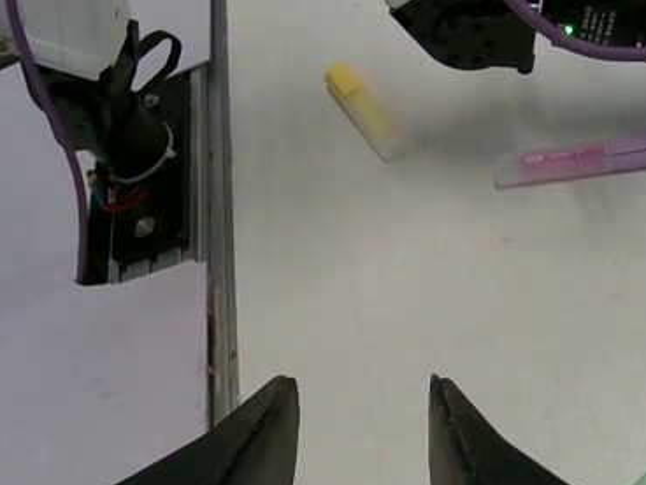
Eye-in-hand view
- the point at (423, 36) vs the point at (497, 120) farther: the point at (497, 120)
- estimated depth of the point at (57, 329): 58.5 cm
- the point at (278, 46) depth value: 67.0 cm
